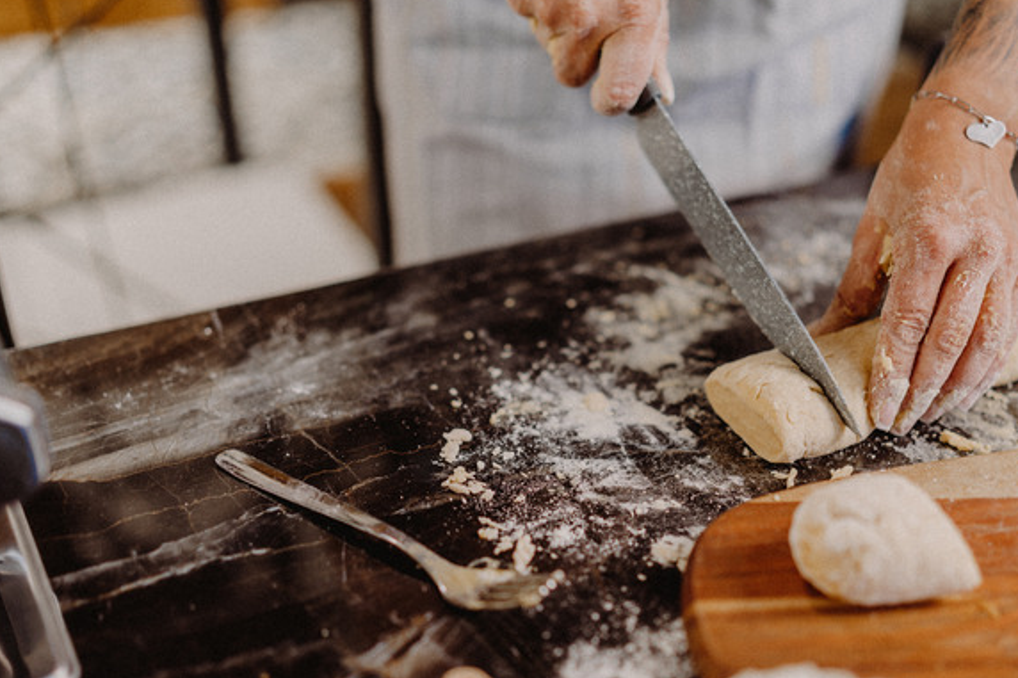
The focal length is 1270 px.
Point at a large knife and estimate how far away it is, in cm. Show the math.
Position in the image: (730, 246)
Edge pixels: (638, 104), (862, 435)
Apparent size = sqrt((862 - 638)**2 + (435 - 104)**2) = 400 px
Real size ~ 21.5 cm
Depth = focal length * real size / apparent size = 1270 * 21.5 / 400 = 68.3 cm
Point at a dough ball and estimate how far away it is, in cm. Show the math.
Position in the image: (880, 543)
Edge pixels: (792, 522), (979, 568)
Apparent size = sqrt((979 - 792)**2 + (568 - 522)**2) = 193 px
Real size ~ 7.9 cm
Depth = focal length * real size / apparent size = 1270 * 7.9 / 193 = 52.0 cm
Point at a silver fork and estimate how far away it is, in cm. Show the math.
Position in the image: (426, 557)
Edge pixels: (216, 458), (536, 604)
Apparent size = sqrt((536 - 216)**2 + (604 - 458)**2) = 352 px
Real size ~ 15.5 cm
Depth = focal length * real size / apparent size = 1270 * 15.5 / 352 = 55.9 cm
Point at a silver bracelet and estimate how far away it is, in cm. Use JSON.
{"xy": [977, 129], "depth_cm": 69.3}
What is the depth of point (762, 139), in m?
0.957
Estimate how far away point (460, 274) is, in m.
0.791
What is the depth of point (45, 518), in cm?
59.8
